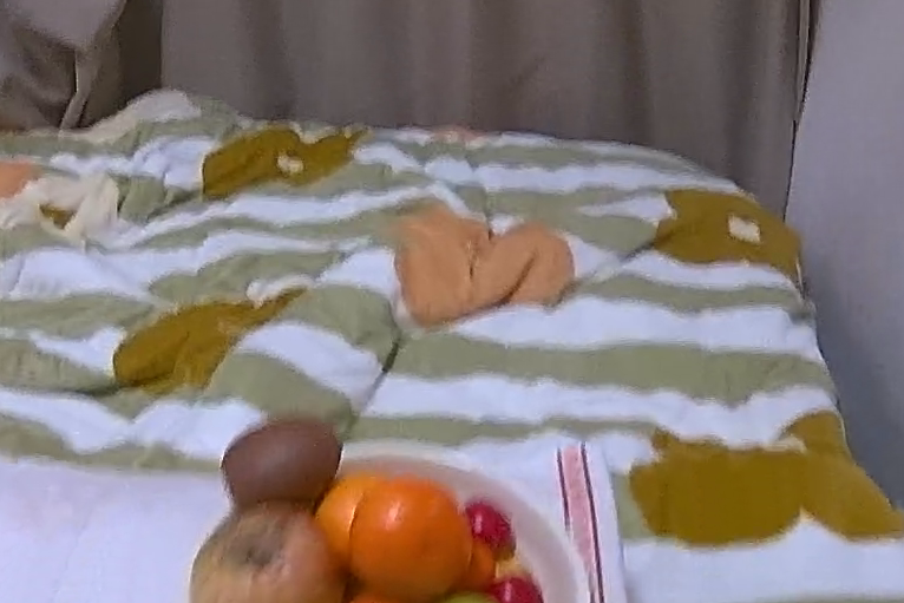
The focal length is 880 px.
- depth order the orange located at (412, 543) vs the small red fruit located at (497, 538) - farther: the small red fruit
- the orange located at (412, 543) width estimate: 2.3 in
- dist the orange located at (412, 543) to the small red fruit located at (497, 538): 3.3 in
